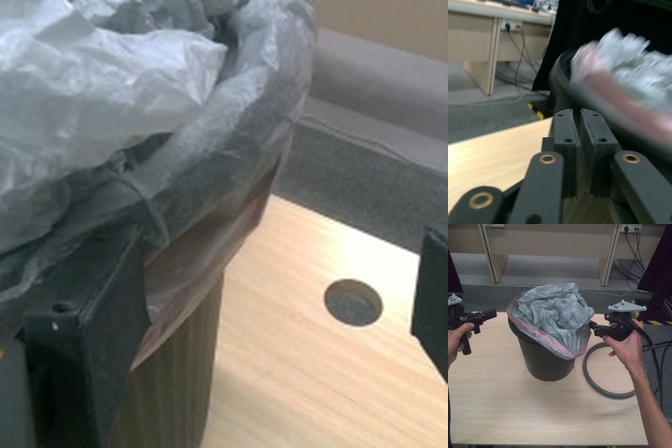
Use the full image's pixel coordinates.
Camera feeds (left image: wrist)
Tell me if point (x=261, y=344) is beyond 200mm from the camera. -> yes
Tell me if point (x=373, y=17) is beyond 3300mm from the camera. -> no
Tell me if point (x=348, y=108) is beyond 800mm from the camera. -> yes
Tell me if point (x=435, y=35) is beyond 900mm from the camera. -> yes
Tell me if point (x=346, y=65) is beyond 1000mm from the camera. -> yes
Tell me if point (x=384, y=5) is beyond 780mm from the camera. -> yes
